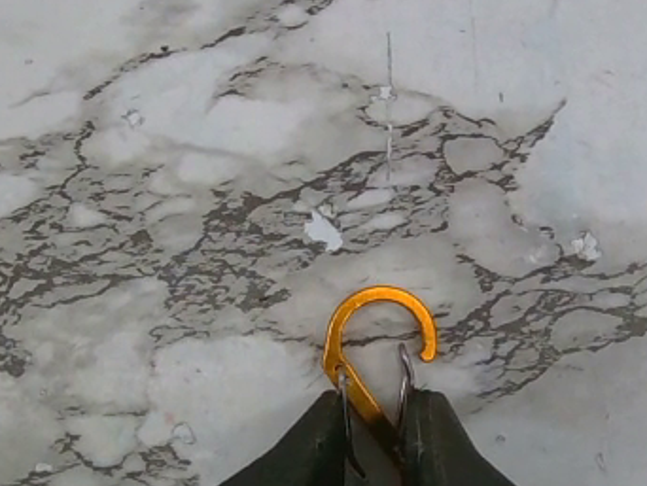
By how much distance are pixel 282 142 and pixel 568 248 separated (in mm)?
64

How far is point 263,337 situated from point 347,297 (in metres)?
0.019

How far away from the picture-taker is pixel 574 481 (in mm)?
145

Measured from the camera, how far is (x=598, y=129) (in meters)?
0.156

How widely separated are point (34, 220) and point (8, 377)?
0.107ft

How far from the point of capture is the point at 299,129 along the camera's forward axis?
0.161m

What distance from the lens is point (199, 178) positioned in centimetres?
16.0

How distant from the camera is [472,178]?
0.514 ft

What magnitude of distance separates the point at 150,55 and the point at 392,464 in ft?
0.326

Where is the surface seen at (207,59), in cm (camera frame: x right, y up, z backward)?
(-2.4, 3.8, -16.4)

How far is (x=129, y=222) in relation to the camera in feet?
0.525

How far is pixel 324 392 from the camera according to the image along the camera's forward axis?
0.461ft

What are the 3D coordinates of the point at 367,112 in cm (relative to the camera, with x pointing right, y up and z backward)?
(1.0, 2.7, -16.0)

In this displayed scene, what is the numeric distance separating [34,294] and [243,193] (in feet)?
0.154

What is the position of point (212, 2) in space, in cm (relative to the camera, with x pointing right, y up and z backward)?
(-2.3, 5.0, -16.6)

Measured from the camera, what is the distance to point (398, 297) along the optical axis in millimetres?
153

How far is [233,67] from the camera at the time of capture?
6.45 inches

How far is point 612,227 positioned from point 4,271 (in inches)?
4.99
